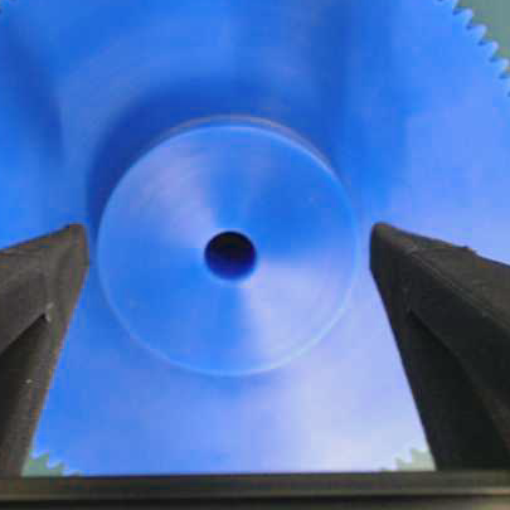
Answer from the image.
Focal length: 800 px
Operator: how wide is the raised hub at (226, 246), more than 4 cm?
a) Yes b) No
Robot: a
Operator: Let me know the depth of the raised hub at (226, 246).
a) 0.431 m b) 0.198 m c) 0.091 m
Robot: b
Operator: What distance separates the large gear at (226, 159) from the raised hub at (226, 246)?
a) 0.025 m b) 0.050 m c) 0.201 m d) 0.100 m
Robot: a
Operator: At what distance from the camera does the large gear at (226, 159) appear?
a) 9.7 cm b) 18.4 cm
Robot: b
